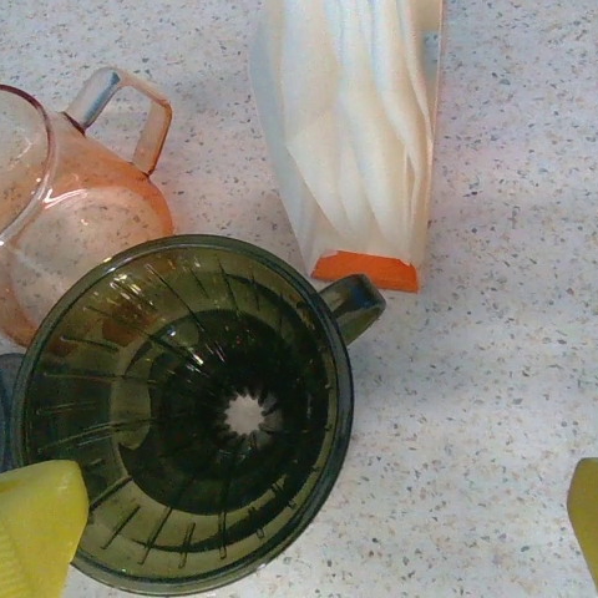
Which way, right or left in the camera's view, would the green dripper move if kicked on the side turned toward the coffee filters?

Left

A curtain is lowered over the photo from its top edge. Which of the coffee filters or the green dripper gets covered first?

The coffee filters

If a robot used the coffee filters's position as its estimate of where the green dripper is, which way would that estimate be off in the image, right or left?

Right

